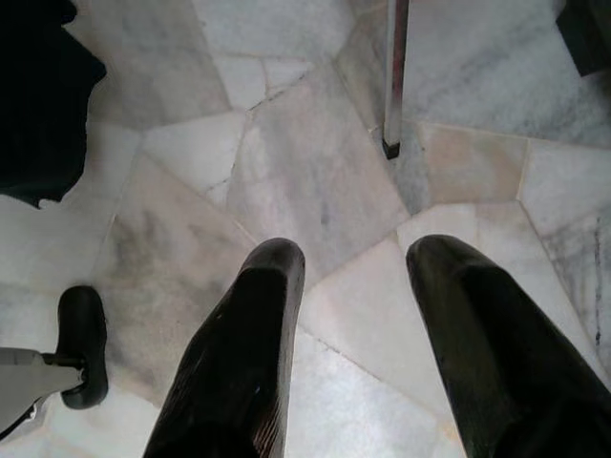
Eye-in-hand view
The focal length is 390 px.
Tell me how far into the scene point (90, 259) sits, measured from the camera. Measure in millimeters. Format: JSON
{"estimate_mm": 660}

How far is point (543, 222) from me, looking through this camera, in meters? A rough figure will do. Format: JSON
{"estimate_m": 0.69}

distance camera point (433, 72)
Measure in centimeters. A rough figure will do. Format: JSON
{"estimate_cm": 70}

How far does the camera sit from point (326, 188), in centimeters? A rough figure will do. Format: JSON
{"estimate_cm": 68}

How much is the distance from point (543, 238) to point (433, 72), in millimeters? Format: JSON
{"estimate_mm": 358}

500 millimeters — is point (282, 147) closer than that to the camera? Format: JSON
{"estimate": false}

